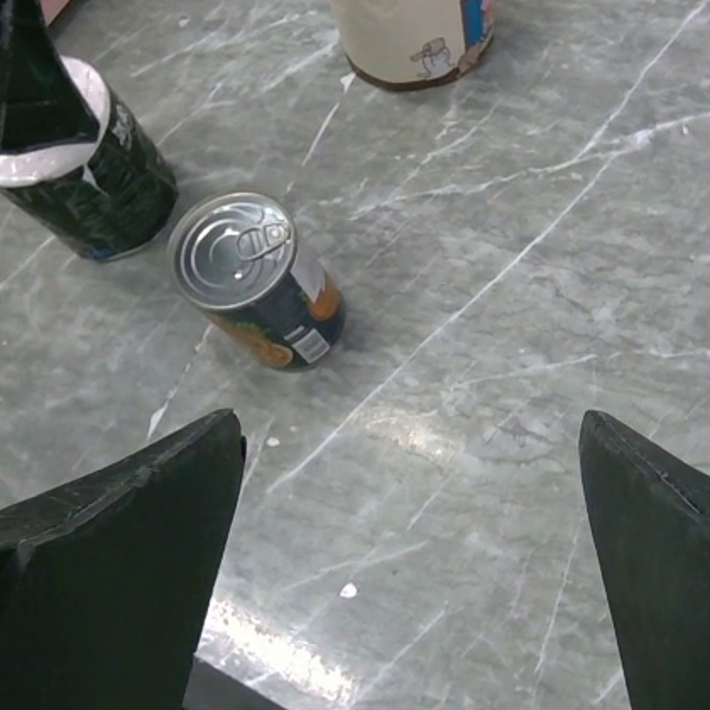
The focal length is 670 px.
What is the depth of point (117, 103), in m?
0.43
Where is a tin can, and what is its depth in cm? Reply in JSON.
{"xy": [244, 267], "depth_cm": 35.9}
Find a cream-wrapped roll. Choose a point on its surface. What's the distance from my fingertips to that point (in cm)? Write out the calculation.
Where the fingertips would meet: at (408, 426), depth ≈ 14.9 cm
Cream-wrapped roll: at (413, 2), depth ≈ 43.6 cm
Forward = object depth − fingertip depth = 43.6 − 14.9 = 28.7 cm
Right of the fingertips ≈ -0.7 cm
Down from the fingertips ≈ -24.4 cm
Total distance = √(forward² + right² + down²) = √(28.7² + (-0.7)² + (-24.4)²) = 37.7 cm
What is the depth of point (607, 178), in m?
0.47
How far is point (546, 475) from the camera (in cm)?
40.0
